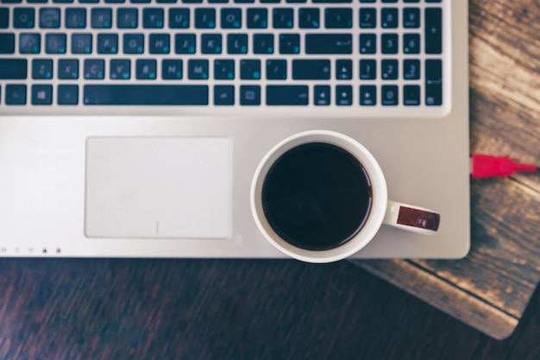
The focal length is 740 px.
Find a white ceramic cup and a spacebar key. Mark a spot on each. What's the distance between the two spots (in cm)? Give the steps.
White ceramic cup: pixel (372, 217), depth: about 48.8 cm
Spacebar key: pixel (146, 95), depth: about 51.6 cm
Difference in the image plane: about 17.6 cm
Depth difference = 51.6 - 48.8 = 2.8 cm
Total distance = sqrt(difference in the image plane^2 + depth difference^2) = sqrt(17.6^2 + 2.8^2) = 17.8 cm
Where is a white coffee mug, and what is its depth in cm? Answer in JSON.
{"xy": [327, 198], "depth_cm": 51.3}
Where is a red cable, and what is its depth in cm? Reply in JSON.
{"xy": [497, 167], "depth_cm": 52.8}
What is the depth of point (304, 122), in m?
0.513
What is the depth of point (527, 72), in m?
0.539
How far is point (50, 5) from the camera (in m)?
0.518
